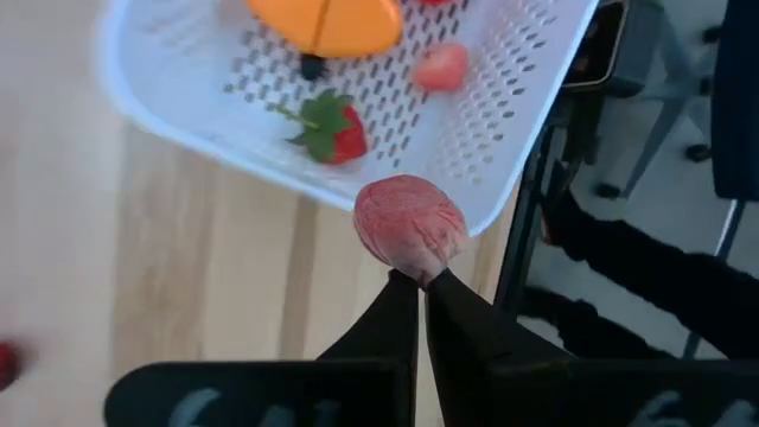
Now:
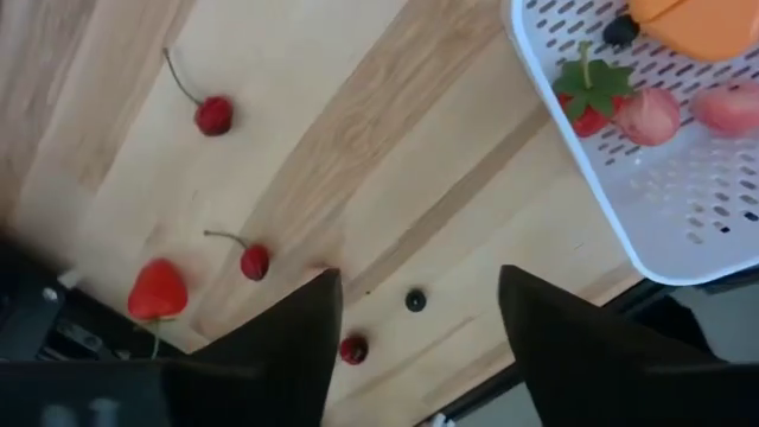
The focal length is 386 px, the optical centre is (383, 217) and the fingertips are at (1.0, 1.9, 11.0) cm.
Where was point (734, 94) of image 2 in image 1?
[430, 58]
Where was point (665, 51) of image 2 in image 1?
[362, 58]
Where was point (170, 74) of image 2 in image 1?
out of view
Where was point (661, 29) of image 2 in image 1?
[330, 47]
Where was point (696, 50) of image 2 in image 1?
[375, 45]
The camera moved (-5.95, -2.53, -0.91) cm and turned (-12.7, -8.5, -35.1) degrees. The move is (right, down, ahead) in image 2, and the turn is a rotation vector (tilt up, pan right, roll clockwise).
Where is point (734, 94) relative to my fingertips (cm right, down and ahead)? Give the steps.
Match in image 1: (430, 58)
Lens distortion: small
With the camera's turn undone = (430, 58) rotated by (12.7, 8.5, 35.1) degrees = (622, 28)
Disparity in x = 622 - 734 = -112 px
Pixels from centre = 622 - 383 = 239 px
Depth = (focal length × move right - pixels from centre × move ahead) / disparity = (386 × (-5.95) - 239 × (-0.91)) / (-112) = (-2296.7 - (-217.49)) / (-112) = -2079.21 / (-112) = 18.6 cm
Right of the camera ≈ 17.2 cm
Down from the camera ≈ -6.0 cm
Offset = (right, down, depth) - fingertips = (17.2, -6.0, 18.6) - (1.0, 1.9, 11.0) = (16.2, -7.9, 7.6) cm
Would closing now pinch that exact spot? no
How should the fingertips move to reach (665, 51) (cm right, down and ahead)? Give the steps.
Match in image 1: (362, 58)
Lens distortion: small
With the camera's turn undone = (362, 58) rotated by (12.7, 8.5, 35.1) degrees = (555, -15)
Disparity in x = 555 - 665 = -110 px
Pixels from centre = 555 - 383 = 172 px
Depth = (focal length × move right - pixels from centre × move ahead) / disparity = (386 × (-5.95) - 172 × (-0.91)) / (-110) = (-2296.7 - (-156.52)) / (-110) = -2140.18 / (-110) = 19.5 cm
Right of the camera ≈ 14.5 cm
Down from the camera ≈ -8.5 cm
Offset = (right, down, depth) - fingertips = (14.5, -8.5, 19.5) - (1.0, 1.9, 11.0) = (13.5, -10.4, 8.5) cm
Would closing now pinch that exact spot? no
